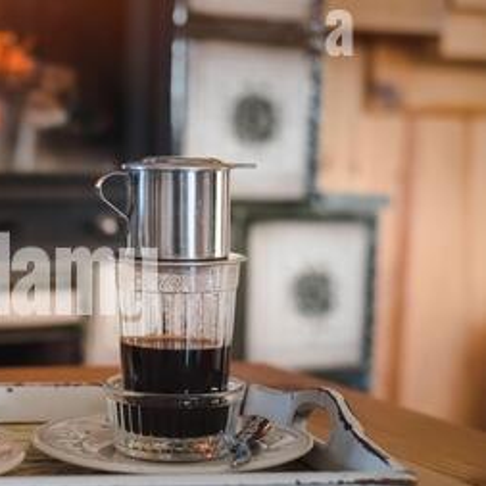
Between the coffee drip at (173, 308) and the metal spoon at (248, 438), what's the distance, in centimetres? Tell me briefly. ~8.2 centimeters
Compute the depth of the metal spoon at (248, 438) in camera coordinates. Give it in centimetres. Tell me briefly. 99.2 centimeters, roughly.
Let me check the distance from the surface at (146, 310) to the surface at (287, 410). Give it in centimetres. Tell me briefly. Around 13.2 centimeters.
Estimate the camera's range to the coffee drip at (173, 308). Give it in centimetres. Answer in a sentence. The depth is 98.8 centimeters.
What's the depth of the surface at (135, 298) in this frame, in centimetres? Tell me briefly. Somewhere near 99.7 centimeters.
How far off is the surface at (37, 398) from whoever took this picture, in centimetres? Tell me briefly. Approximately 111.2 centimeters.
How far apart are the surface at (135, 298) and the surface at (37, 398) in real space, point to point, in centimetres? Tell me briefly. About 14.1 centimeters.
